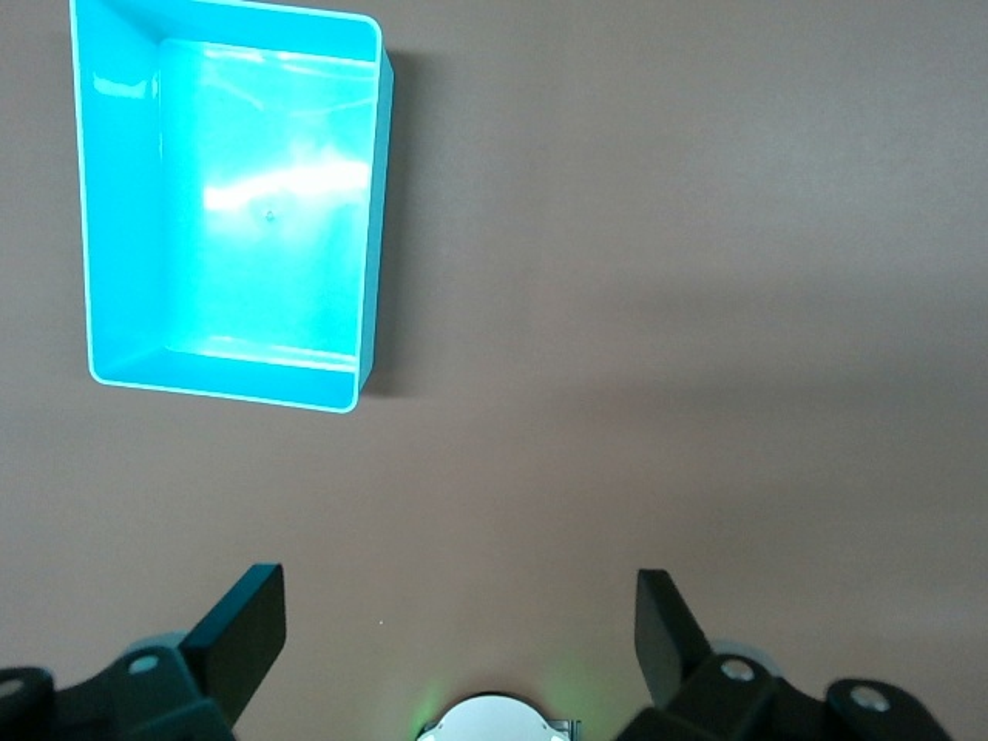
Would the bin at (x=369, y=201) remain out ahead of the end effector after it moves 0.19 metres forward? Yep.
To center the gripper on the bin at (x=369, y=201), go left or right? Left.
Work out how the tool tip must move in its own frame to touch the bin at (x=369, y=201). Left 0.101 metres / up 0.181 metres / forward 0.363 metres.
